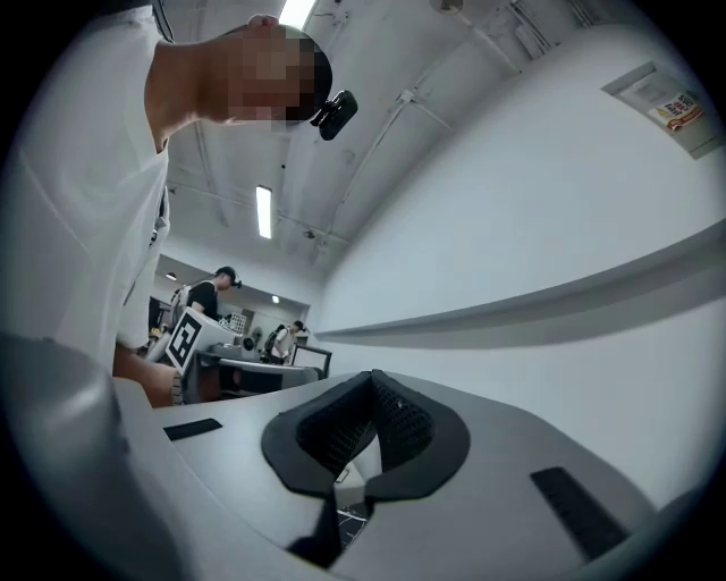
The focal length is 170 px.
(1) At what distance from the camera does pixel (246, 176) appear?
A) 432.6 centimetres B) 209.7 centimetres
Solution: B)
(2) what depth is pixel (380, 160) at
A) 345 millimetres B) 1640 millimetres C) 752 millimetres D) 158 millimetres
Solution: B)
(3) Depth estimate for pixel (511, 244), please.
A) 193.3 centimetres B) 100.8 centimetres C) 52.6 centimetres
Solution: C)
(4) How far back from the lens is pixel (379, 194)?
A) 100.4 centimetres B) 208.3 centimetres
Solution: B)
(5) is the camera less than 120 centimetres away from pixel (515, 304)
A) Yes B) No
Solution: A)
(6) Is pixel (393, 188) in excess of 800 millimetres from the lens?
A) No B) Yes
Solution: B)
